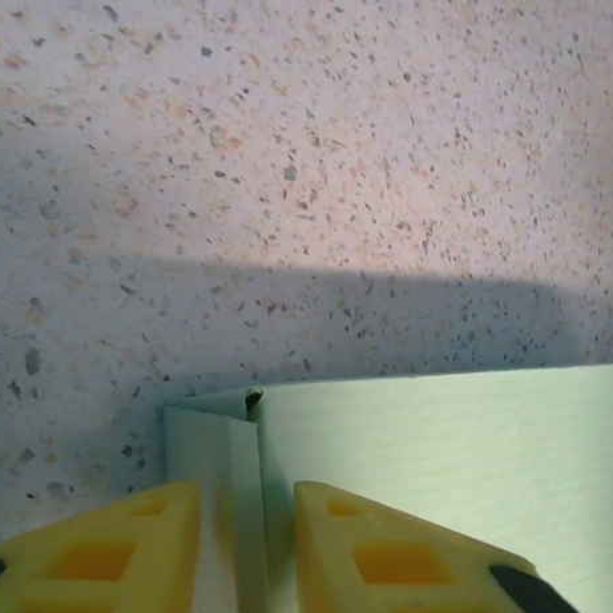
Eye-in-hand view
Input: I need to center on the paper box at (x=451, y=466). Shift left or right? Return JSON.
Output: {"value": "right"}
Input: How far past the fingertips, in the pointing direction, is the paper box at (x=451, y=466) in cm? Return JSON.
Output: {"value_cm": 2.0}
